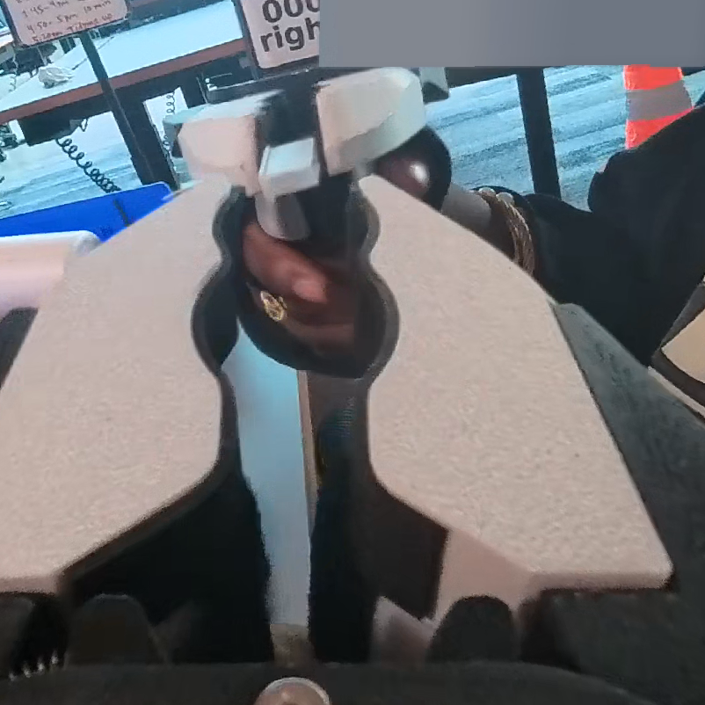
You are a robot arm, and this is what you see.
### How far into the scene is pixel (163, 600), counting from the camera? Use centimetres.
7.5 cm

### Find the depth of pixel (694, 224). Use centimetres.
33.6 cm

### What's the camera depth reading for pixel (324, 320)? Use centimetres.
23.9 cm

### What distance is pixel (101, 604) from the camera at? Use centimetres.
6.3 cm

### Along the viewing direction, how far away is pixel (24, 180)? Use centimetres.
408.4 cm

